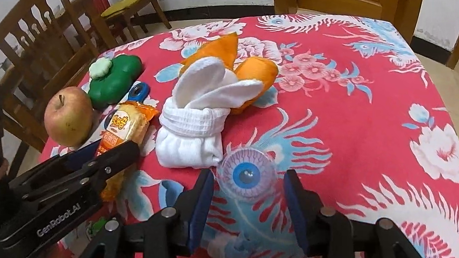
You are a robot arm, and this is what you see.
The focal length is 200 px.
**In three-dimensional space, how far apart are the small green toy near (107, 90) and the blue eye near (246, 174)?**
21 cm.

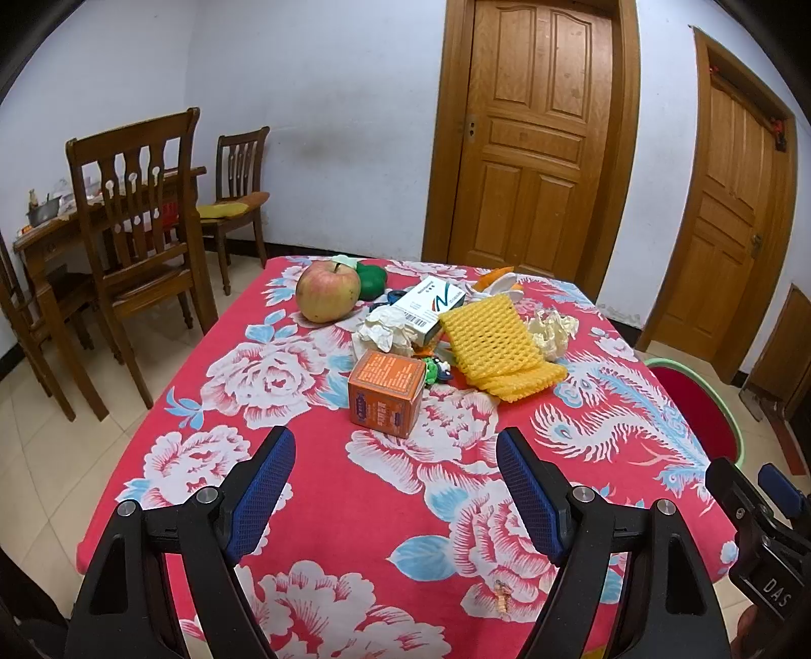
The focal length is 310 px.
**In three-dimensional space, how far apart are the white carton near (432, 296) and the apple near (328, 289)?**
11 cm.

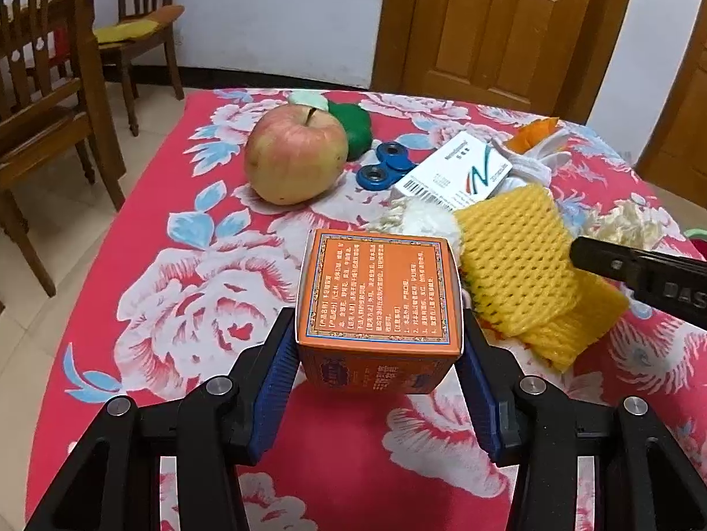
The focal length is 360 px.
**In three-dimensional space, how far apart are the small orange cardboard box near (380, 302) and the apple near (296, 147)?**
14 cm.

